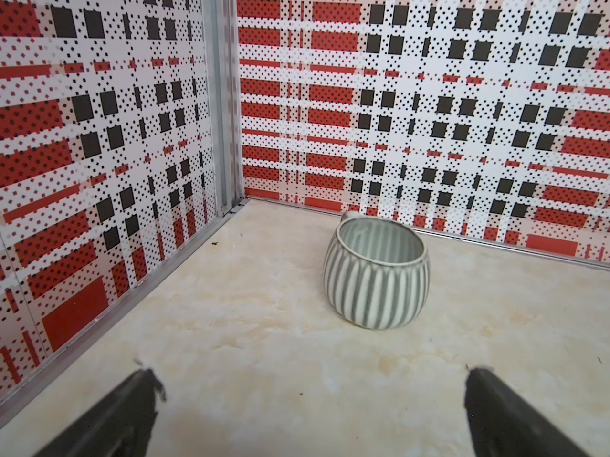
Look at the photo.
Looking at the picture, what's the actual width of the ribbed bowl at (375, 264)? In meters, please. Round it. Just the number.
0.09

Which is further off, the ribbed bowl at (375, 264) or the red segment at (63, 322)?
red segment

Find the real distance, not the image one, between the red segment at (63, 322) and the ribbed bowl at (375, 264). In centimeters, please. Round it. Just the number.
32

